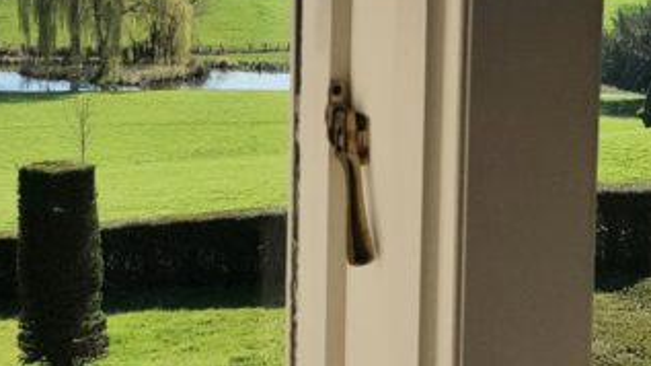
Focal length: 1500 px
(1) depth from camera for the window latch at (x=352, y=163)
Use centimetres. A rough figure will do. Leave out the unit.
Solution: 94
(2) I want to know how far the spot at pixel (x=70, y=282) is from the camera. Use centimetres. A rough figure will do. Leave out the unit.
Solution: 89
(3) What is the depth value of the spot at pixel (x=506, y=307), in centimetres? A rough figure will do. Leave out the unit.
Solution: 92
